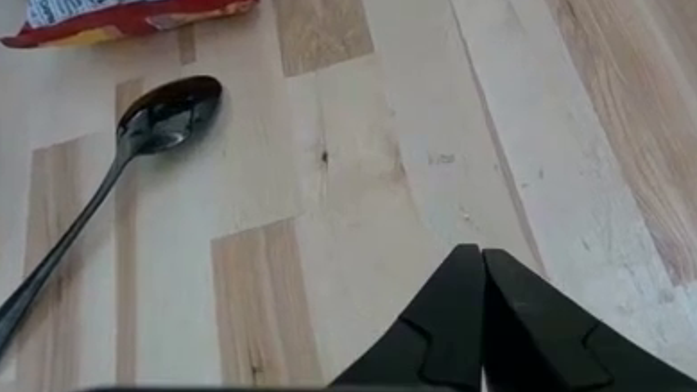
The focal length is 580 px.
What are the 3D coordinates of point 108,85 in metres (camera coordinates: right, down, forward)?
(-0.122, -0.057, 0.315)

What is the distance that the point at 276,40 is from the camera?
30.1 centimetres

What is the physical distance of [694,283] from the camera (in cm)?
20.4

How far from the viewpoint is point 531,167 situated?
0.784ft

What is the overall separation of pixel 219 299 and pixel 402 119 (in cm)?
11.0

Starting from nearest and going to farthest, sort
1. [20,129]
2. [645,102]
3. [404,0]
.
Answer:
[645,102] < [404,0] < [20,129]

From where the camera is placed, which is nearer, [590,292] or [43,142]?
[590,292]

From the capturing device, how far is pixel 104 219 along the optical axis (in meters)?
0.28

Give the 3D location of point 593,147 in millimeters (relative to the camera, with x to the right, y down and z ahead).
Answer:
(105, -21, 235)

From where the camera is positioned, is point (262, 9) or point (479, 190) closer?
point (479, 190)

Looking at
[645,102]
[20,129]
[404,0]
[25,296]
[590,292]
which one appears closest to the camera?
[590,292]

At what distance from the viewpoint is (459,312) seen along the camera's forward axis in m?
0.08

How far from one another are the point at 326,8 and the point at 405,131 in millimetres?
87

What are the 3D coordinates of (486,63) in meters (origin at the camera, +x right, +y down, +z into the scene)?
(0.065, -0.062, 0.265)

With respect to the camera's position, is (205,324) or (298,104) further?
(298,104)

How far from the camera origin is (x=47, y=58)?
1.093 ft

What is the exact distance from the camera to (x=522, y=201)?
0.23 metres

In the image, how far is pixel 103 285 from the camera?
267mm

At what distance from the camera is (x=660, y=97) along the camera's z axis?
0.24 metres

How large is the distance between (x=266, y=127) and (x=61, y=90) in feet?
0.39

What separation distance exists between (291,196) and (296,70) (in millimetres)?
68

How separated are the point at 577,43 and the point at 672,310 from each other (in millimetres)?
127

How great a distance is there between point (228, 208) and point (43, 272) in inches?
3.22
